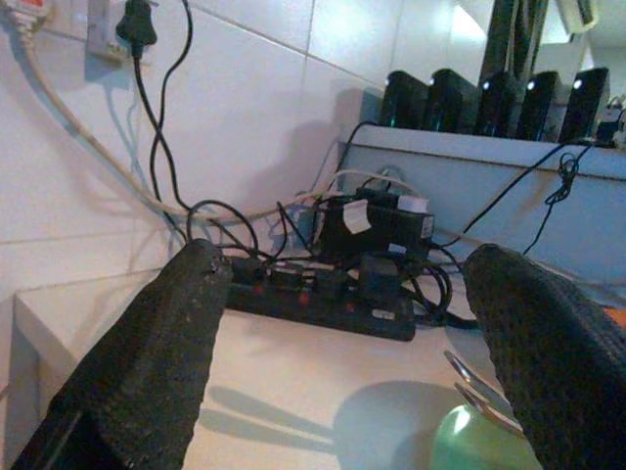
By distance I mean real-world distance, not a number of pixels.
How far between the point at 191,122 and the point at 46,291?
0.25 metres

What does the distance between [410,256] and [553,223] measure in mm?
199

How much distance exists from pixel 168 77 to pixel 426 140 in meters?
0.40

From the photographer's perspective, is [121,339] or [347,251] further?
[347,251]

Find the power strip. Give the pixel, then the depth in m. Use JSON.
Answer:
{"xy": [323, 299], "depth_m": 0.437}

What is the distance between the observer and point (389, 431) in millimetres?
282

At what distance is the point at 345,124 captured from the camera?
0.74m

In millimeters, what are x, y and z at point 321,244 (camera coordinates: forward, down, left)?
(654, 13, -8)

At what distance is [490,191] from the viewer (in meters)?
0.60

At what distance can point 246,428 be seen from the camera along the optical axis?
0.27 metres

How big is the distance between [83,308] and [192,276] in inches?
14.67

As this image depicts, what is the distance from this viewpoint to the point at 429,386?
0.34m

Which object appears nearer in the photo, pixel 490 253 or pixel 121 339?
pixel 121 339

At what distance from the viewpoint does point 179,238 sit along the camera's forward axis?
0.52 m

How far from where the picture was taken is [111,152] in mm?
425

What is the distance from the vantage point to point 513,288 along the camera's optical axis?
81mm

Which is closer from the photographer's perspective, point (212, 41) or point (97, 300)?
point (97, 300)

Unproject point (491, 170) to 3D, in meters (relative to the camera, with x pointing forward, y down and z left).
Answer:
(0.594, -0.099, -0.264)
